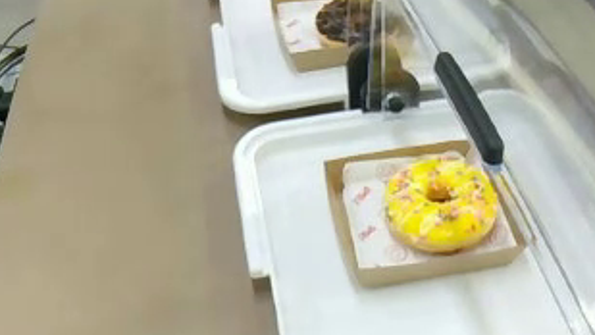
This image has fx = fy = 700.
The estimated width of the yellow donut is 0.09 m.
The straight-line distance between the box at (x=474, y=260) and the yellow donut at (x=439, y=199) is 0.06 m.
